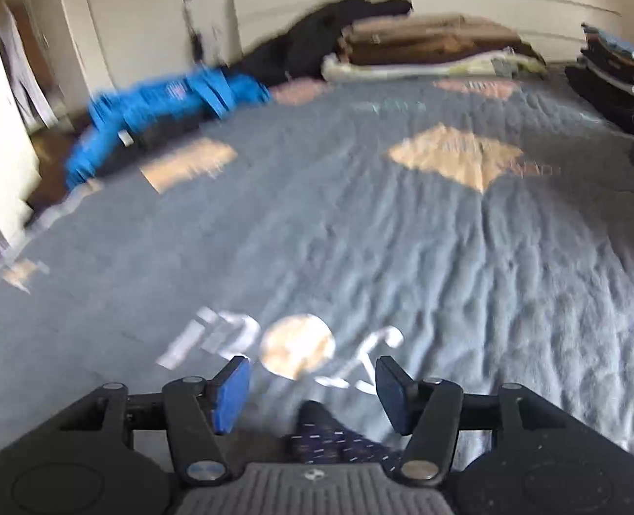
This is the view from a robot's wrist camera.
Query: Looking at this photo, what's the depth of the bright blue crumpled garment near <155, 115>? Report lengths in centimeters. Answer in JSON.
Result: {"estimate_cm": 83.9}
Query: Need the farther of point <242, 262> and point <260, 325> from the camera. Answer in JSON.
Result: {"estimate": "point <242, 262>"}
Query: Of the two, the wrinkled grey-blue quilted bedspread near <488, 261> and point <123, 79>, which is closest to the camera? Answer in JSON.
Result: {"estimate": "wrinkled grey-blue quilted bedspread near <488, 261>"}
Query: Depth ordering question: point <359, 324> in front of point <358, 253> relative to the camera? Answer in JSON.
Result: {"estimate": true}
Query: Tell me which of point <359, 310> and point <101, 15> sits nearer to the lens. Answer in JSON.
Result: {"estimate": "point <359, 310>"}
